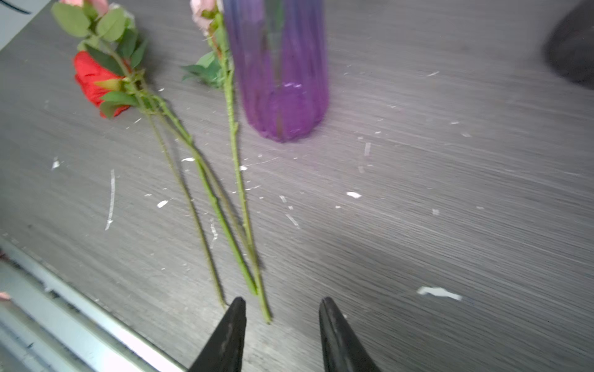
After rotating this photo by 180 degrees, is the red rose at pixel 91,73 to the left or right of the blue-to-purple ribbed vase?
right
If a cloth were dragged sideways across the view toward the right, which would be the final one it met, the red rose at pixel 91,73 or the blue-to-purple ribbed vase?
the blue-to-purple ribbed vase
